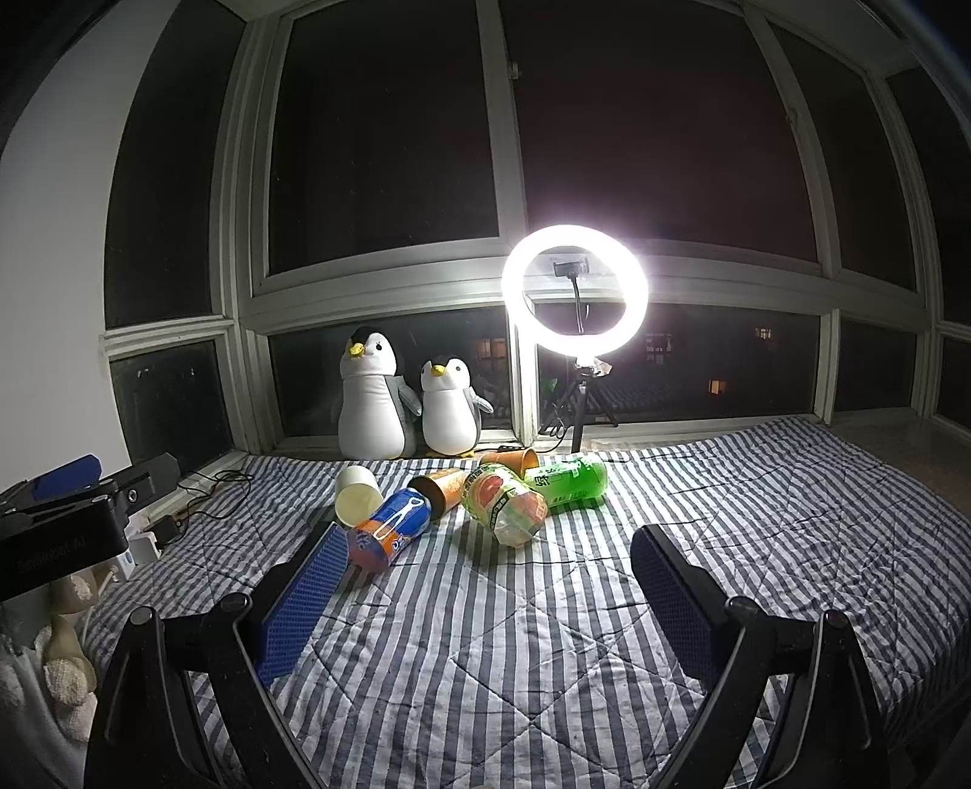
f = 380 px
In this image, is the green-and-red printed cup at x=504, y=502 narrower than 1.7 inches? no
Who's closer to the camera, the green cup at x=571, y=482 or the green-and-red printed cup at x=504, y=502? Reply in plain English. Comparing the green cup at x=571, y=482 with the green-and-red printed cup at x=504, y=502, the nearer to the camera is the green-and-red printed cup.
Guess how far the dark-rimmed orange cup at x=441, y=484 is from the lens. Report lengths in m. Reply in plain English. In camera coordinates, the dark-rimmed orange cup at x=441, y=484 has a depth of 0.520 meters.
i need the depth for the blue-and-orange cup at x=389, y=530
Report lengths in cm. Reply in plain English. Seen from the camera, the blue-and-orange cup at x=389, y=530 lies at a depth of 42.7 centimeters.
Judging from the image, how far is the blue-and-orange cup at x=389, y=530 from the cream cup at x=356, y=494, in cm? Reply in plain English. Taking depth into account, the blue-and-orange cup at x=389, y=530 and the cream cup at x=356, y=494 are 11.3 centimeters apart.
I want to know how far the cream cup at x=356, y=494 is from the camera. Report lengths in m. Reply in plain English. The distance between the lens and the cream cup at x=356, y=494 is 0.511 meters.
